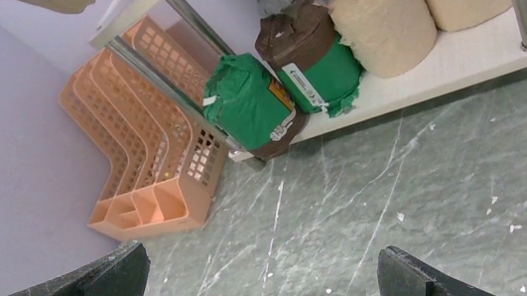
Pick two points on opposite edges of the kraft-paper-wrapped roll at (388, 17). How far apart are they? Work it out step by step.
Physical span ≈ 10.5 cm
Edges: (344, 38), (423, 2)
Apparent span = √((423 − 344)² + (38 − 2)²) = 87 px
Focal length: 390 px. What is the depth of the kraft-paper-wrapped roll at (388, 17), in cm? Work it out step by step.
Distance from the camera = focal length × physical span ÷ apparent span = 390 × 10.5 ÷ 87 = 47.1 cm
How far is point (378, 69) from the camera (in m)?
0.543
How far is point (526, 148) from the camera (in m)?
0.443
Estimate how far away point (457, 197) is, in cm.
46.8
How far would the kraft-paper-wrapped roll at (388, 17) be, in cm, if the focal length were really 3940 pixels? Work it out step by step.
Distance from the camera = focal length × physical span ÷ apparent span = 3940 × 10.5 ÷ 87 = 475.5 cm
